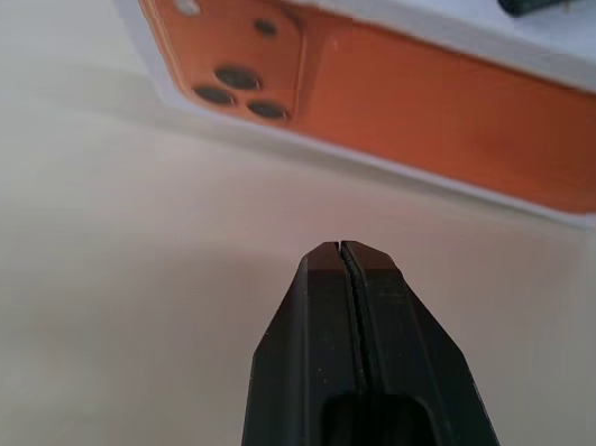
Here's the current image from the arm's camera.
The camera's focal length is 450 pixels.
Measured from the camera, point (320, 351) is 6.1 centimetres away.
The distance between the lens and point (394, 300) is 7.0 centimetres.
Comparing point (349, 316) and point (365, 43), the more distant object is point (365, 43).
